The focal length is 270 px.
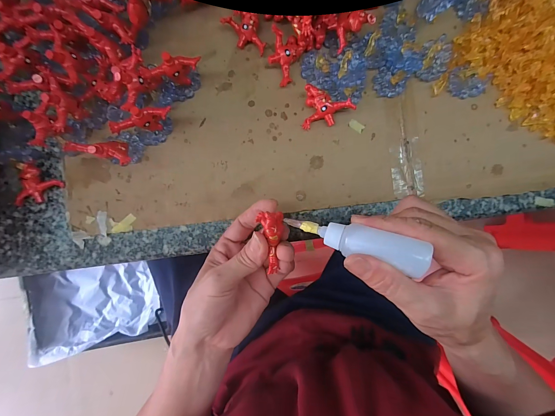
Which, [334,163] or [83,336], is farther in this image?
[83,336]

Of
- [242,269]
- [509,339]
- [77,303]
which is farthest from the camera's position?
[77,303]

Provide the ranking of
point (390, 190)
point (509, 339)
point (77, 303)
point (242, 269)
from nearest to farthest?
point (242, 269)
point (390, 190)
point (509, 339)
point (77, 303)

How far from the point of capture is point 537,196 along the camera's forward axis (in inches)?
10.38

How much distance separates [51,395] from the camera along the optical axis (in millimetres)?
1011

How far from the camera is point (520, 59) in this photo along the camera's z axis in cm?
24.5

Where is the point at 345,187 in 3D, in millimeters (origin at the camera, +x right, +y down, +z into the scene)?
(67, -20, 265)

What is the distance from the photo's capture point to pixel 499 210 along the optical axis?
0.265 meters

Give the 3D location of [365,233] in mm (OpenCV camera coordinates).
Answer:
(56, 16, 170)

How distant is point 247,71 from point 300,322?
1.007 ft

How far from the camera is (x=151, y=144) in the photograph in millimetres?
268

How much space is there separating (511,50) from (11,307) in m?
1.810

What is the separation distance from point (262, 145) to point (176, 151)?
8.7 centimetres

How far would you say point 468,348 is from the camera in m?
0.185

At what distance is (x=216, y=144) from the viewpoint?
270 mm

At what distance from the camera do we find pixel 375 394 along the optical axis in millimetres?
215

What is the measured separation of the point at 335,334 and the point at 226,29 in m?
0.365

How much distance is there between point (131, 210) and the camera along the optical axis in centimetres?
27.1

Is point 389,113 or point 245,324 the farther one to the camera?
point 389,113

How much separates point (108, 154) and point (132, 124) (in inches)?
1.35

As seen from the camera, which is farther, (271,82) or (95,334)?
(95,334)

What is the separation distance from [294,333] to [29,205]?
33.1cm

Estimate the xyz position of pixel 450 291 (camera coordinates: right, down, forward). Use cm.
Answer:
(10.7, 5.1, 16.5)
